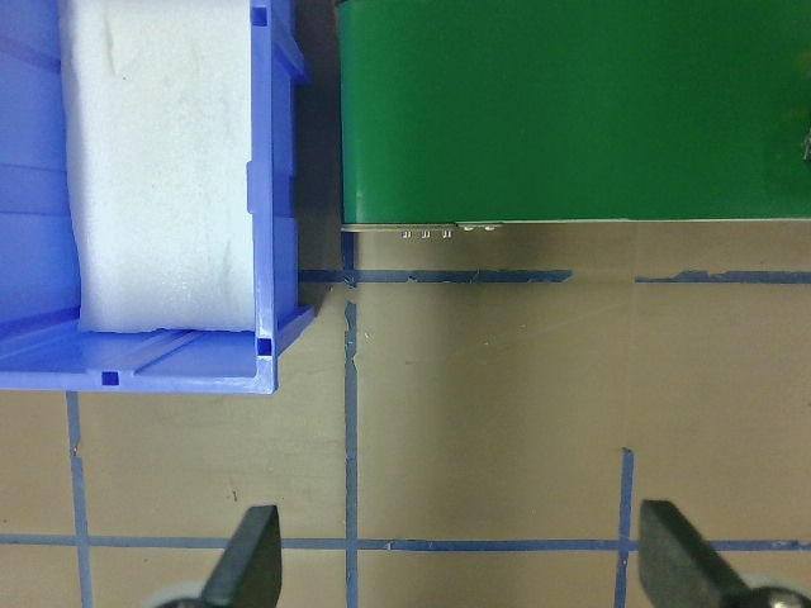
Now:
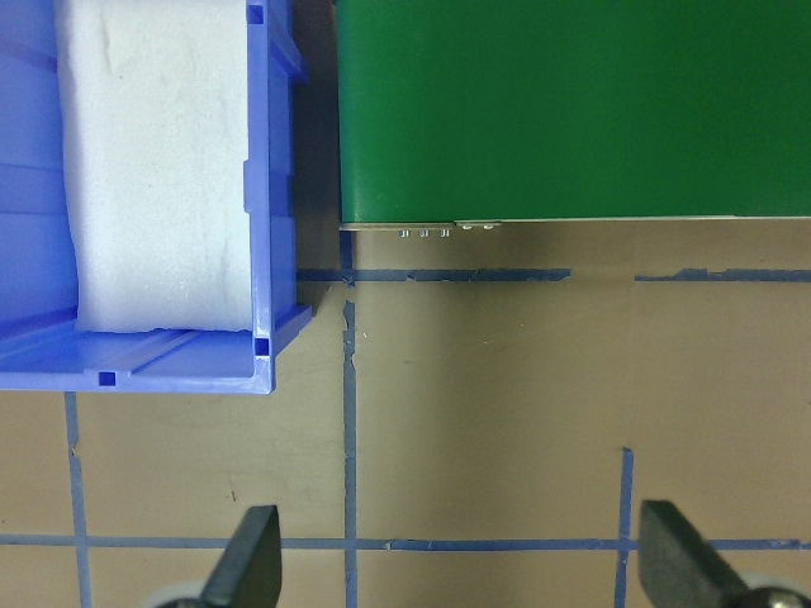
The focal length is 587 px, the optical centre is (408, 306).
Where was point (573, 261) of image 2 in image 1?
[574, 262]
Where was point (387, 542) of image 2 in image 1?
[387, 543]
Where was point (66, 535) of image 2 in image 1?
[67, 534]
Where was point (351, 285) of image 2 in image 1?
[353, 286]
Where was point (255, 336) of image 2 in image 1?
[257, 336]
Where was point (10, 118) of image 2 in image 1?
[14, 119]
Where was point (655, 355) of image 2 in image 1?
[656, 356]
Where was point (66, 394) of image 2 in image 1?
[68, 394]
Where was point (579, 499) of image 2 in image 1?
[580, 500]
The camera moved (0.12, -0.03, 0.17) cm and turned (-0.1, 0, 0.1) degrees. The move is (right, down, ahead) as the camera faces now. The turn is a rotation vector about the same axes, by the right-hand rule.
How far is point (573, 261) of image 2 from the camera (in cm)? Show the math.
Match in image 1: (574, 262)
Lens distortion: small
With the camera's turn undone = (574, 262) rotated by (0.1, 0, -0.1) degrees = (574, 261)
Parallax in x = 574 − 573 = 1 px, too small to triangulate
Depth by eye ≈ 48.4 cm
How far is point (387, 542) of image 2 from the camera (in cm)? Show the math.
Match in image 1: (387, 543)
Lens distortion: small
With the camera's turn undone = (387, 543) rotated by (0.1, 0, -0.1) degrees = (387, 542)
Parallax in x = 387 − 387 = 0 px, too small to triangulate
Depth by eye ≈ 51.8 cm
